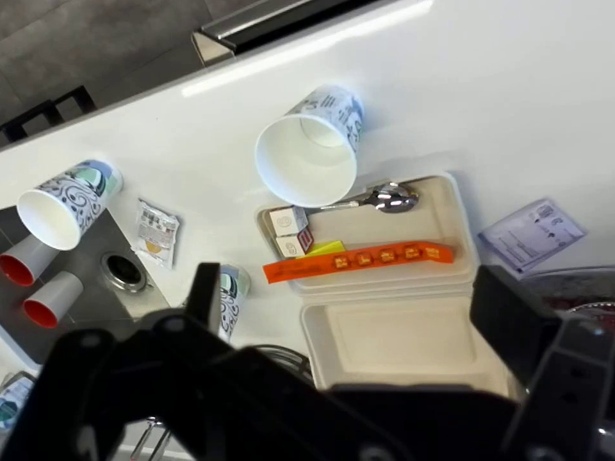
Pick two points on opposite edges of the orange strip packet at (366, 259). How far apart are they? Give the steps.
Physical size ≈ 22.4 cm
Edges: (263, 271), (455, 249)
Apparent size = sqrt((455 - 263)^2 + (271 - 249)^2) = 193 px
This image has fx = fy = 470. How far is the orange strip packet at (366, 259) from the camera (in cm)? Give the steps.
Distance = focal length * physical size / apparent size = 470 * 22.4 / 193 = 54.5 cm
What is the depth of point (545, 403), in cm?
8.2
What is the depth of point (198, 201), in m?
0.612
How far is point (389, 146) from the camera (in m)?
0.476
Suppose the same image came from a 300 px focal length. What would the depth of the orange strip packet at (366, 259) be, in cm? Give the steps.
Distance = focal length * physical size / apparent size = 300 * 22.4 / 193 = 34.8 cm
